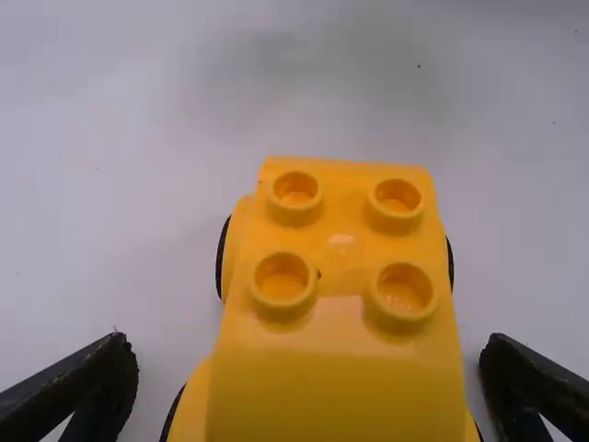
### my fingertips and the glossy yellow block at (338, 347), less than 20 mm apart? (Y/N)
N

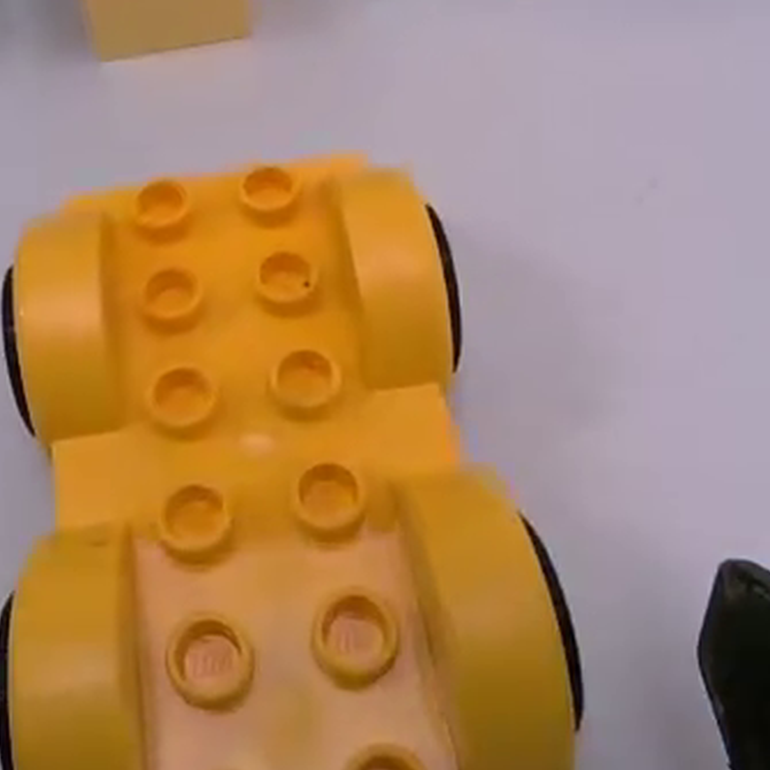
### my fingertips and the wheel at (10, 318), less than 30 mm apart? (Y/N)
N

